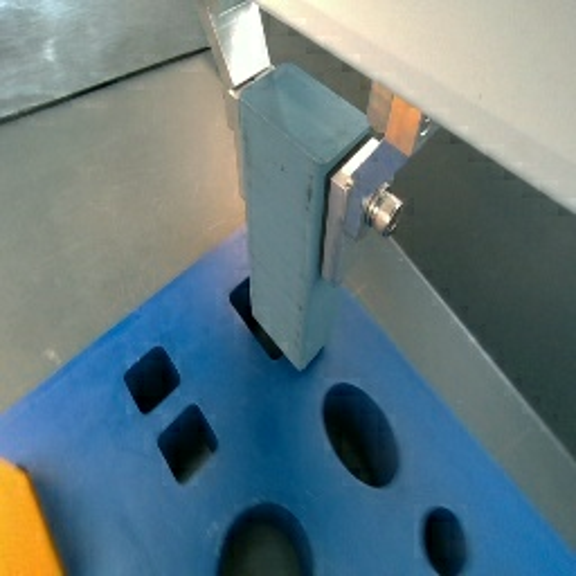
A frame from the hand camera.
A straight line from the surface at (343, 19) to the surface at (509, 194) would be 8 inches long.
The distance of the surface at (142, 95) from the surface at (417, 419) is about 14 inches.
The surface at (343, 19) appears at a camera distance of 3 inches.
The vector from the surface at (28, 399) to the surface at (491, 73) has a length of 8 inches.
